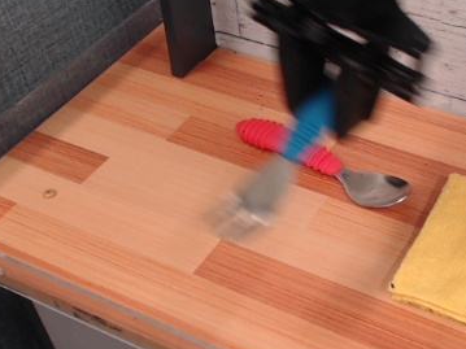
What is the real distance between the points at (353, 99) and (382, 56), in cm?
2.4
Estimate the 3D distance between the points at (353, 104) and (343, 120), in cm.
1.4
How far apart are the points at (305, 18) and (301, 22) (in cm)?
0.3
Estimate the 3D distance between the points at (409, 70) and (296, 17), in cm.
6.4
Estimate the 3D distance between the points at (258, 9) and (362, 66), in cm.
7.1
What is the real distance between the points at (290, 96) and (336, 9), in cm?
6.4
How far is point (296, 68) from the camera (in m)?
0.392
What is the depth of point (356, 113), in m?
0.385
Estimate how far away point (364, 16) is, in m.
0.362
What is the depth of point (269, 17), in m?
0.395
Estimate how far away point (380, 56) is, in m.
0.371
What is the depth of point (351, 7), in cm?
35.2
